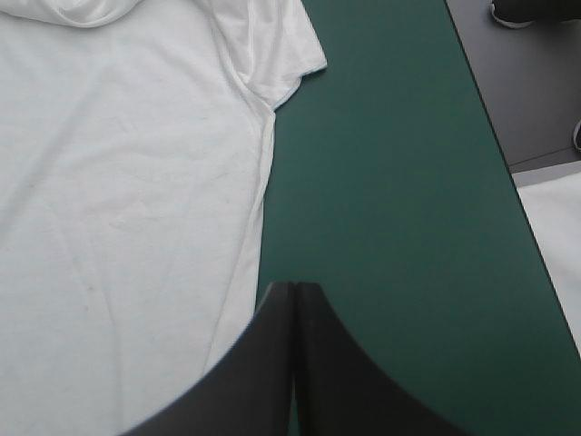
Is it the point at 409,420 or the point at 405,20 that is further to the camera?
the point at 405,20

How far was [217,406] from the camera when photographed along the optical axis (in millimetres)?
66

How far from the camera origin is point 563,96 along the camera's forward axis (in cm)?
131.7

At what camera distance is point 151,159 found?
0.373 metres

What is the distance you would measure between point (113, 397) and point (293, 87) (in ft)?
0.925

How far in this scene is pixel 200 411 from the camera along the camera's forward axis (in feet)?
0.211

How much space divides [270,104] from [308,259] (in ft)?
0.441

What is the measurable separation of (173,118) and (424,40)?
9.17 inches

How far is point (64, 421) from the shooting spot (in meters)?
0.329

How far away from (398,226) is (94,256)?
24.4 centimetres

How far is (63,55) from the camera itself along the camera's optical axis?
389 millimetres

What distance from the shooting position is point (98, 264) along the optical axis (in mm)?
354

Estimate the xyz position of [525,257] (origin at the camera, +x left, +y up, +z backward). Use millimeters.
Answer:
(-192, -49, -368)

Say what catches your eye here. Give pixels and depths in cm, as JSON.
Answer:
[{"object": "sleeve", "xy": [271, 54], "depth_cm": 39.1}]

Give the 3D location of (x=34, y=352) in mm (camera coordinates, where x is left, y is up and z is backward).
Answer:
(190, -116, -338)

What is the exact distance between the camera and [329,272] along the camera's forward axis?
360mm
